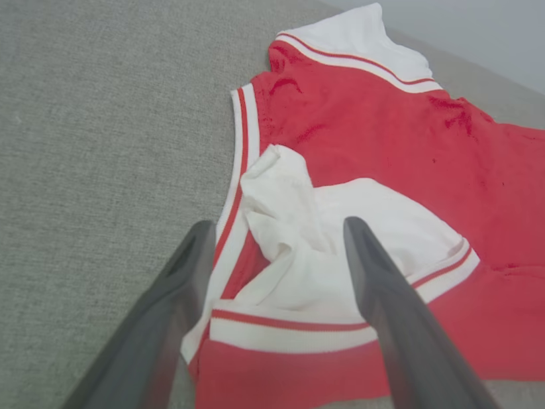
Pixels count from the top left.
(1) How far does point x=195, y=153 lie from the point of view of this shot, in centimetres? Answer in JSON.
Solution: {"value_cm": 19.8}
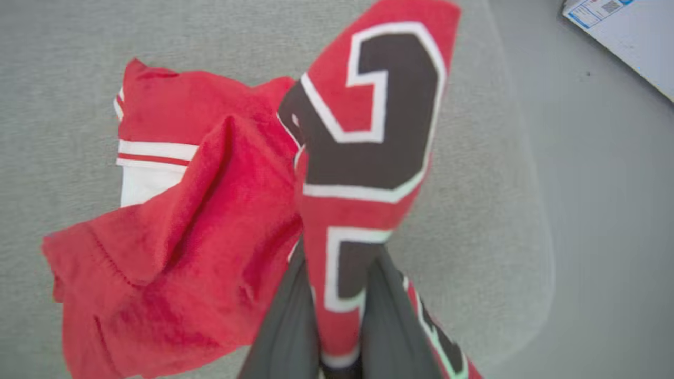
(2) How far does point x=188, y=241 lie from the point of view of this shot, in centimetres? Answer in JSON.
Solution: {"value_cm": 15.7}
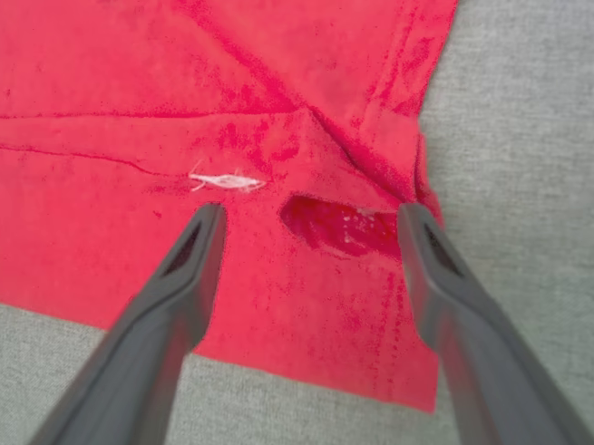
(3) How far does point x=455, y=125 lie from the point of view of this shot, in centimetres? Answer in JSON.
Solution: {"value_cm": 14.2}
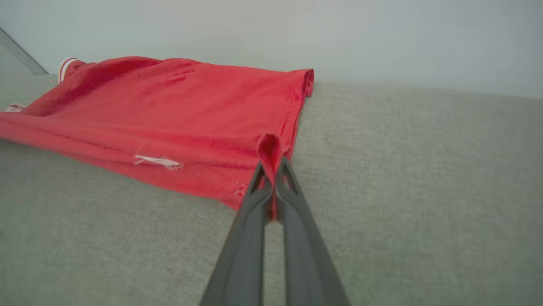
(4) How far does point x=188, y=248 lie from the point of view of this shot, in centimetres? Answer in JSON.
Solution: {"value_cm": 15.3}
